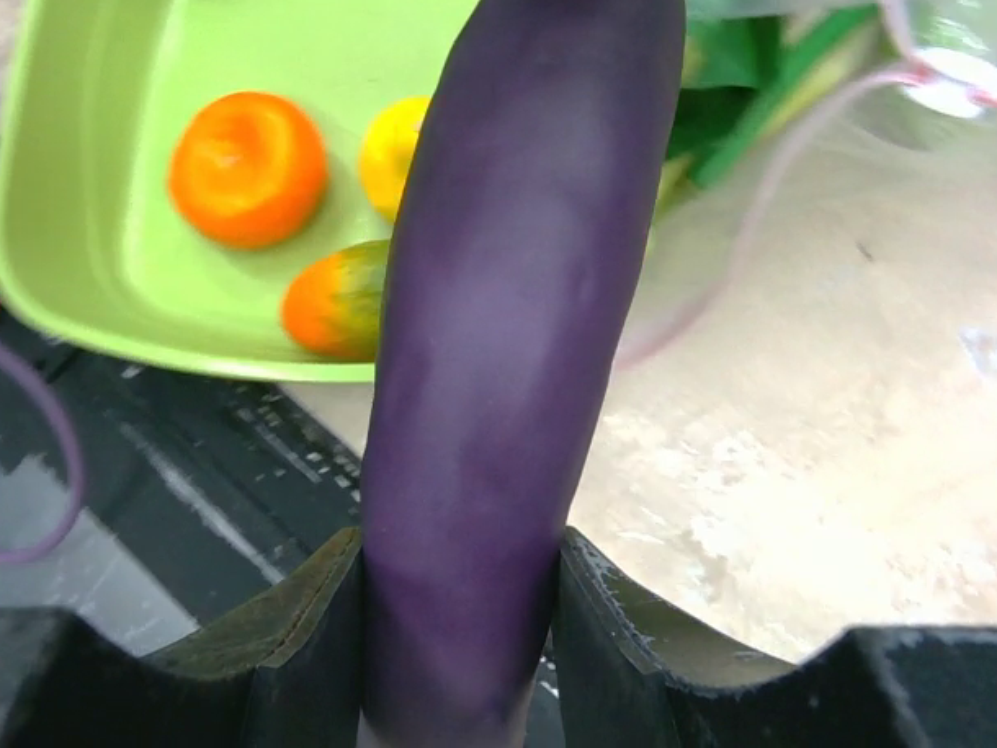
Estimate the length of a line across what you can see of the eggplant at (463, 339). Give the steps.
Real size ≈ 4.0 cm
Opposite edges: (384, 321), (608, 373)
Size in pixels = √((608 - 384)² + (373 - 321)²) = 230 px
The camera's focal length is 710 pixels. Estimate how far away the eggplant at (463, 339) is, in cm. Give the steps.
Distance from the camera = focal length · real size / size in pixels = 710 · 4.0 / 230 = 12.3 cm
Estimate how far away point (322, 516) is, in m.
0.385
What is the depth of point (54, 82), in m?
0.372
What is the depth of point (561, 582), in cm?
11.5
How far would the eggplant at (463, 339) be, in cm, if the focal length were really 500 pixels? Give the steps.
Distance from the camera = focal length · real size / size in pixels = 500 · 4.0 / 230 = 8.7 cm
